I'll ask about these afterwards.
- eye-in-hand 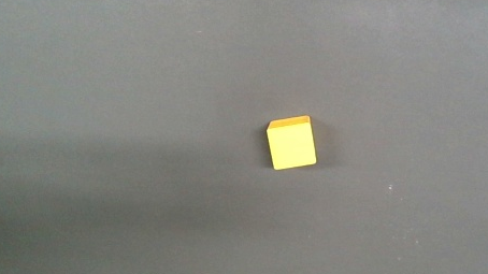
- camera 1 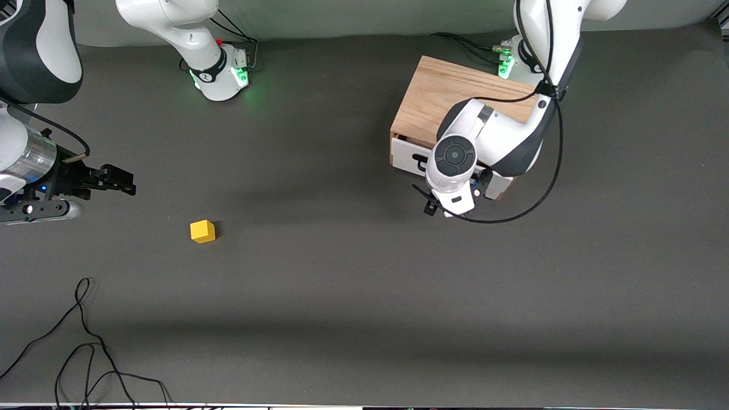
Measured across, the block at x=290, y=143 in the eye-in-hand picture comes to 5.2 cm.
